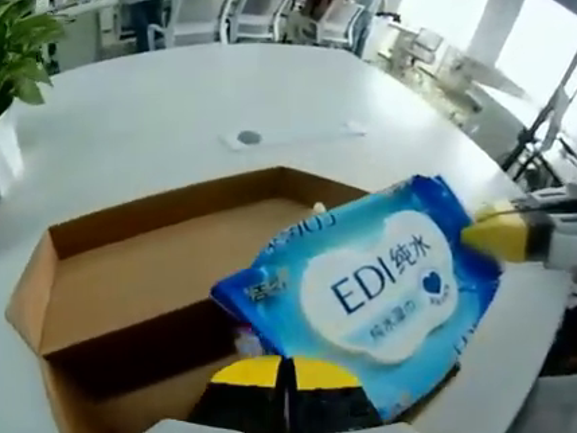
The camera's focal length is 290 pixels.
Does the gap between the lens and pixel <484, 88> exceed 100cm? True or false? true
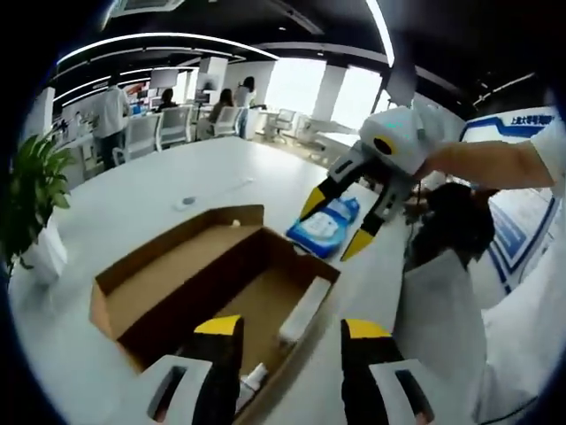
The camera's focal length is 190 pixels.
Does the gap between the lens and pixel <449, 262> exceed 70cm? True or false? false
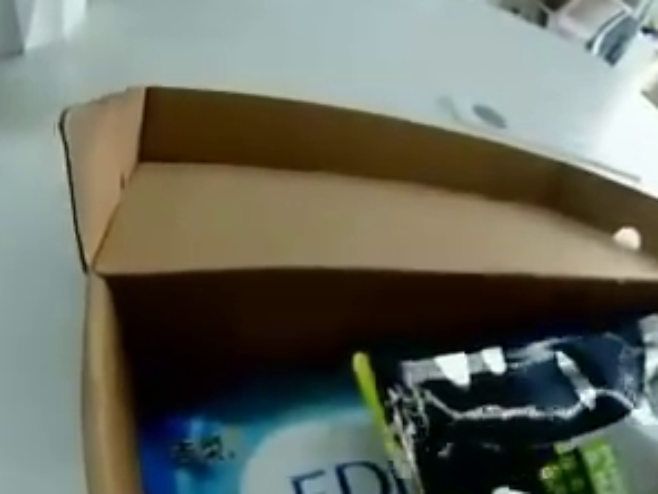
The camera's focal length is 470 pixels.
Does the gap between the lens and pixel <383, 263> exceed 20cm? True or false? false
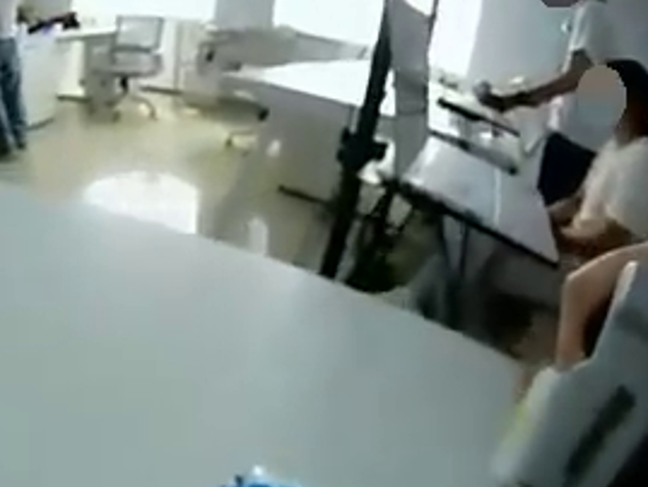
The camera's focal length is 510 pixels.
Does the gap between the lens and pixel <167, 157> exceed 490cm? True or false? false
